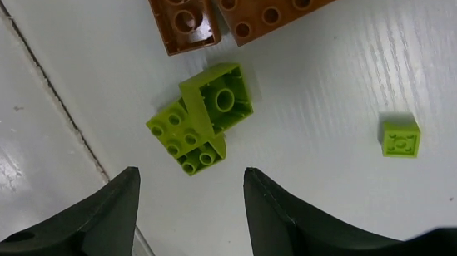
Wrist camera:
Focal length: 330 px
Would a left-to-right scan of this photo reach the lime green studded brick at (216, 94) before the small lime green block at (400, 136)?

yes

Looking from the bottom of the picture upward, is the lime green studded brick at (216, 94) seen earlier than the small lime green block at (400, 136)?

no

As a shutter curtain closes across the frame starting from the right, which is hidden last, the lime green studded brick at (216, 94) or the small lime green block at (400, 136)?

the lime green studded brick

